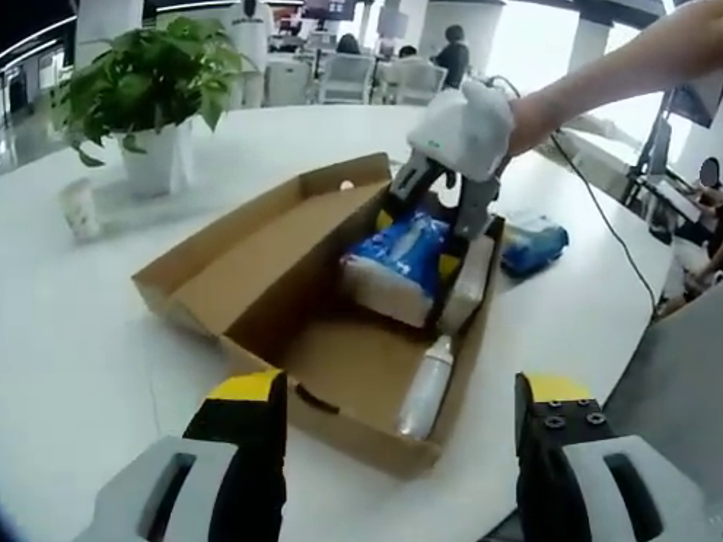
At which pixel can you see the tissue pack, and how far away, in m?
[395, 264], 0.276 m

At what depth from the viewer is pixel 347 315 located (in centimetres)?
31.9

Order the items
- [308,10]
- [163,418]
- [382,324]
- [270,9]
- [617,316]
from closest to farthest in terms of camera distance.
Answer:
[163,418] < [382,324] < [617,316] < [270,9] < [308,10]

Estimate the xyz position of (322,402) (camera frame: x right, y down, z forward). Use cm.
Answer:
(-2.4, 7.8, 17.0)

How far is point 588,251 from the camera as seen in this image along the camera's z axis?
475mm

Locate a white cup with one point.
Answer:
[80,209]

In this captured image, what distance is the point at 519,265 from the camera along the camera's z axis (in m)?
0.375

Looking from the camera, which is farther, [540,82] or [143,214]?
[540,82]

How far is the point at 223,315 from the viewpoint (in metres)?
0.203

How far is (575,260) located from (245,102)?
2872 mm

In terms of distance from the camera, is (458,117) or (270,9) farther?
(270,9)

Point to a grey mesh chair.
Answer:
(716,388)

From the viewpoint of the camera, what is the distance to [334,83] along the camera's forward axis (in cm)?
266.9

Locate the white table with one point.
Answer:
(45, 344)

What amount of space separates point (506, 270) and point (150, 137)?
22.81 inches

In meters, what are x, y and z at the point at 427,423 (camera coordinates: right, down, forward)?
(0.047, 0.116, 0.210)

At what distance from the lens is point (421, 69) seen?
2.623 metres

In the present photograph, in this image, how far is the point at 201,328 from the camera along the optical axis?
0.186 metres

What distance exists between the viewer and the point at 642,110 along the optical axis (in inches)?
101.87

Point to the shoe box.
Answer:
[337,351]

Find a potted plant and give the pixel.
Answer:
(155, 96)

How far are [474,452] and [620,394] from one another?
0.237 metres

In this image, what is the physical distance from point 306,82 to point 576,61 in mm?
4231
